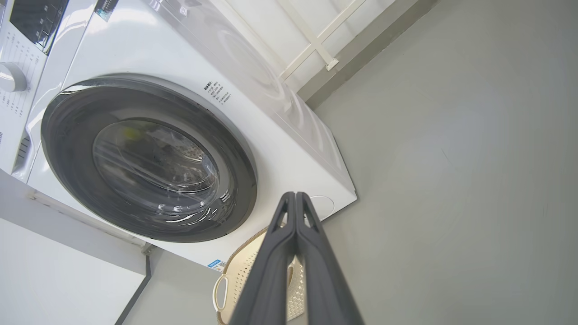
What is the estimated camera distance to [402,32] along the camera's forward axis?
101.4 centimetres

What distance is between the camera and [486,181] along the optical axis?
40.5 cm

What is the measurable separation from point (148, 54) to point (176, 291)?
1169mm

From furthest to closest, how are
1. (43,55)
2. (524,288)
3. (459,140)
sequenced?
(459,140) > (43,55) > (524,288)

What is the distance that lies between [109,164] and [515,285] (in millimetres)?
804

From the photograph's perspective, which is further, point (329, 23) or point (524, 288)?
point (329, 23)

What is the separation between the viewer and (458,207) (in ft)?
1.367

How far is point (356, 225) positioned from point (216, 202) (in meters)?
0.361

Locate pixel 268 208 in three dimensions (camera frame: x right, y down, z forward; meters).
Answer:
(-0.052, 0.127, 0.597)

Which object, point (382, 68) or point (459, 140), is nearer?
point (459, 140)

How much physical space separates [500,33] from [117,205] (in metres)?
1.132

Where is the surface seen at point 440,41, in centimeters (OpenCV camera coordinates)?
(54.0, -42.5, 76.3)

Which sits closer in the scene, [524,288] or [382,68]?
[524,288]

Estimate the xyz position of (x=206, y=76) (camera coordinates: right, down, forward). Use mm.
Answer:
(-145, -151, 394)

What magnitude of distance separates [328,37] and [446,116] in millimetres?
797

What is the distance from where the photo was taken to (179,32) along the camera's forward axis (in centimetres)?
35.7

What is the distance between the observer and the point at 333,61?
108.0 cm

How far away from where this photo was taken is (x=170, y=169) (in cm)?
60.4

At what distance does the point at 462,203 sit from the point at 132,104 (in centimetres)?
63.8

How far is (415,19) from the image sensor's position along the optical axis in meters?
0.983

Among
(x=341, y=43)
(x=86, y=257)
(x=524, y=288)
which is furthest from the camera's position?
(x=86, y=257)

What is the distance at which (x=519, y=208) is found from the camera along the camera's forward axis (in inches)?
13.54

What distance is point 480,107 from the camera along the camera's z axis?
0.503 metres
